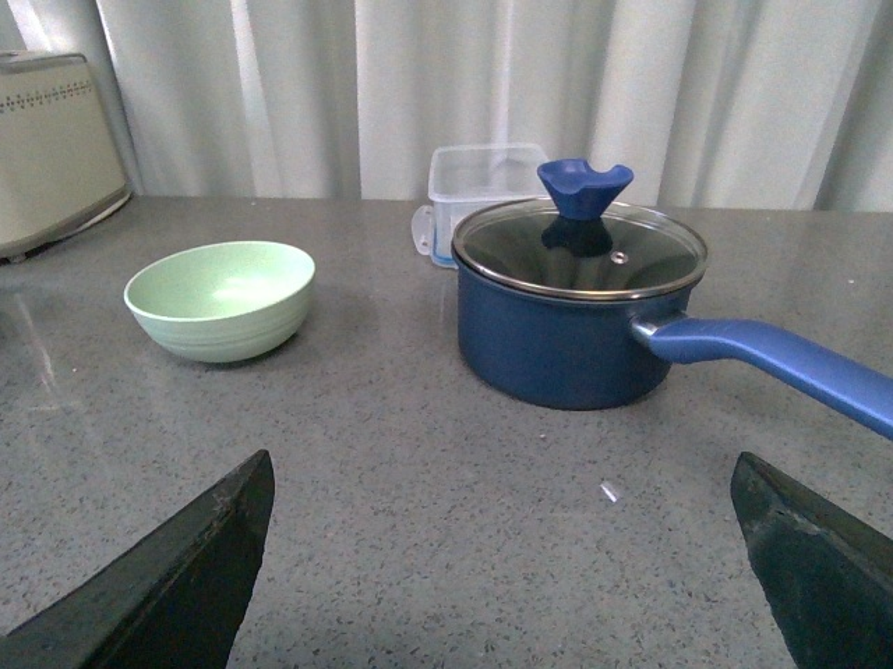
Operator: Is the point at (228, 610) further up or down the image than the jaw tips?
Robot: Down.
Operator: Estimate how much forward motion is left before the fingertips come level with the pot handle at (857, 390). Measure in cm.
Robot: 11.1cm.
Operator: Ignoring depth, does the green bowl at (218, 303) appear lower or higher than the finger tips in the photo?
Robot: Higher.
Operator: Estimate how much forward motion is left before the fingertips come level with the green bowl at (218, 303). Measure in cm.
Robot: 35.0cm.
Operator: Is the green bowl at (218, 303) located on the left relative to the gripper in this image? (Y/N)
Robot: Y.
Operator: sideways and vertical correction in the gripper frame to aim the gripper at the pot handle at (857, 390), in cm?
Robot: Right: 16.1cm and down: 6.2cm.
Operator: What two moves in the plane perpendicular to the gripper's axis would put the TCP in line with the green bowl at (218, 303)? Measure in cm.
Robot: Left: 20.5cm and down: 13.9cm.
